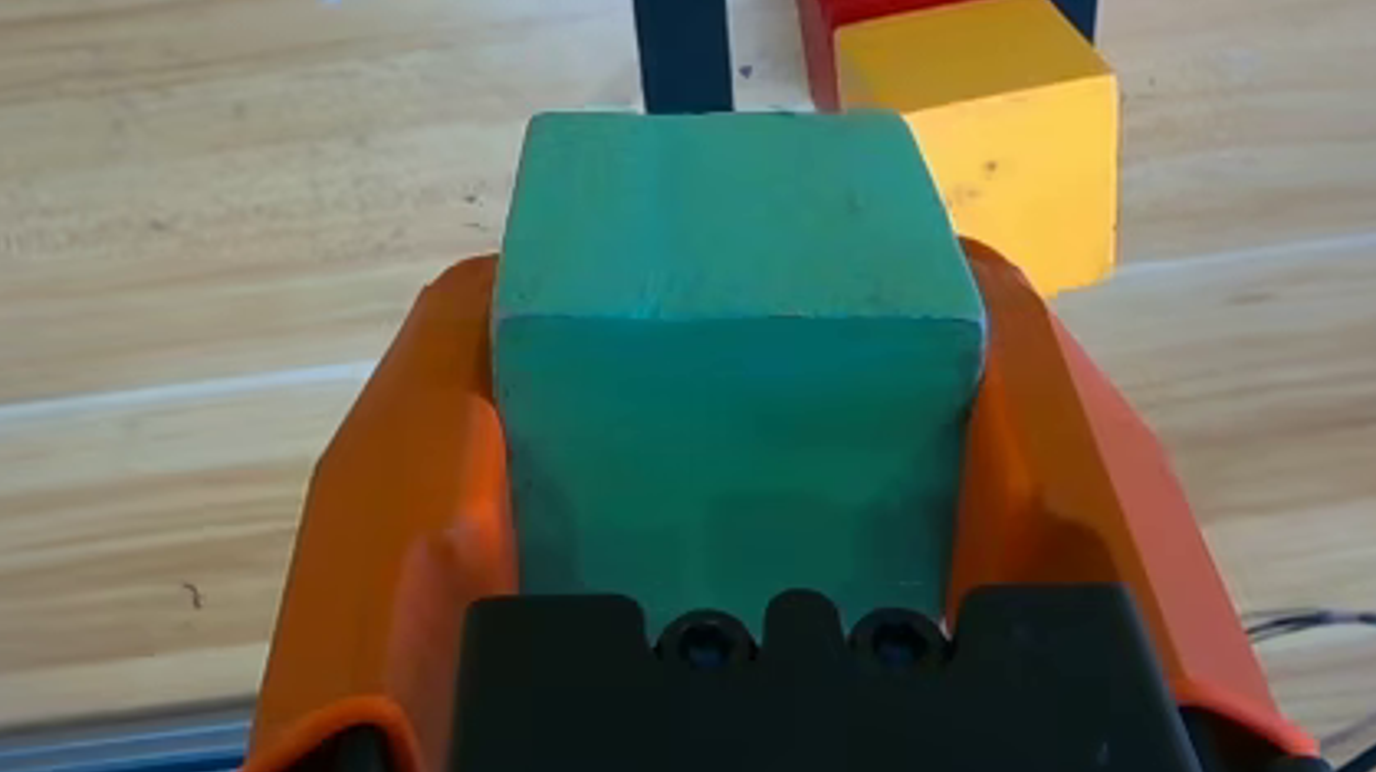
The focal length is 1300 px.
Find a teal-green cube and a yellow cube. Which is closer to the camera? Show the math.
Teal-green cube: pixel (737, 313), depth ≈ 11.0 cm
Yellow cube: pixel (1006, 96), depth ≈ 20.5 cm
Depths: 11.0 < 20.5
Answer: teal-green cube
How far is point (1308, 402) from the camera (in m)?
0.346
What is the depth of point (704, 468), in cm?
11.7
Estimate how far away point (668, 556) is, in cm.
12.2
